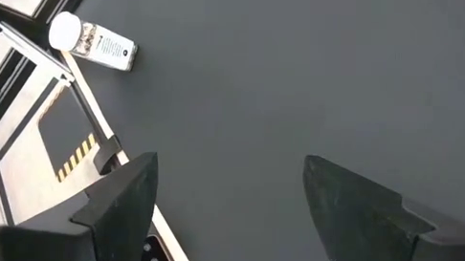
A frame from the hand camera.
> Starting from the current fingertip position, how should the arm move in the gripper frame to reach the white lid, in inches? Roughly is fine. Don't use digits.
Seven inches left / one inch up / eleven inches forward
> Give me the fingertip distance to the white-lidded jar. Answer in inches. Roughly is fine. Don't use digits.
Thirteen inches
